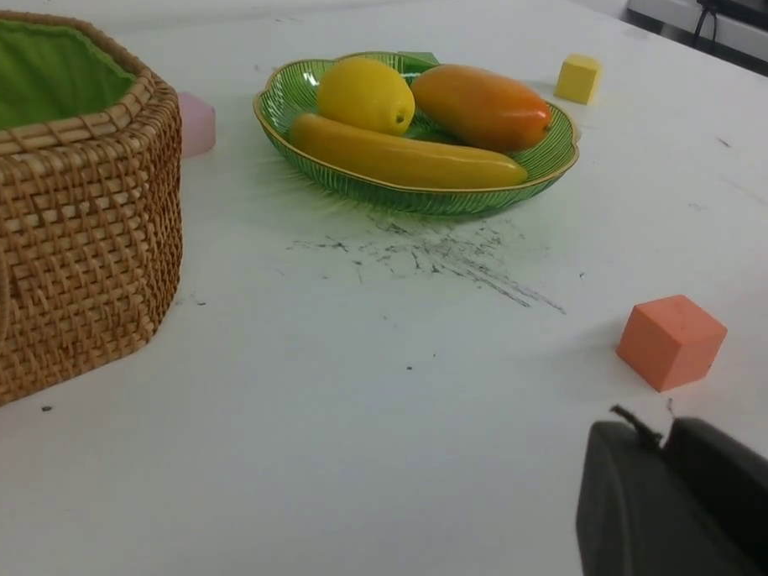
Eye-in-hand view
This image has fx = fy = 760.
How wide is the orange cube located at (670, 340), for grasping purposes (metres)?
Around 0.053 m across.

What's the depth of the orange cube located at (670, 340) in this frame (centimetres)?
Estimated at 39.9 cm.

